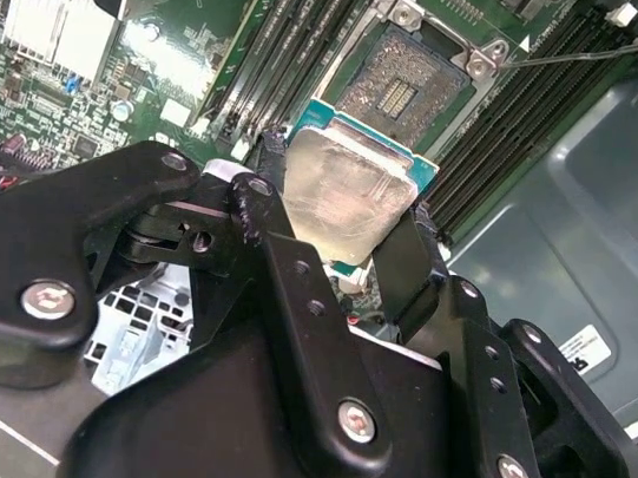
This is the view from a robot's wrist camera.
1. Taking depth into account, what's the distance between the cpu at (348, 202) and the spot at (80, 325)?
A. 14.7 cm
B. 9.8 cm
B.
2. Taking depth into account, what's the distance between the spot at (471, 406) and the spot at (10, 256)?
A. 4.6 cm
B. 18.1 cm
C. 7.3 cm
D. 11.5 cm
C.
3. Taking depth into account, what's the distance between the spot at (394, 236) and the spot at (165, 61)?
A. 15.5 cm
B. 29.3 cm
A.
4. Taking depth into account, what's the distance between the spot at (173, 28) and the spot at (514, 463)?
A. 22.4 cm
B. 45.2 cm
A.
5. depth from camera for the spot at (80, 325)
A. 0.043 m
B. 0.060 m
B.
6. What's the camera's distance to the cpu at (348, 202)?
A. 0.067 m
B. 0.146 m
B.
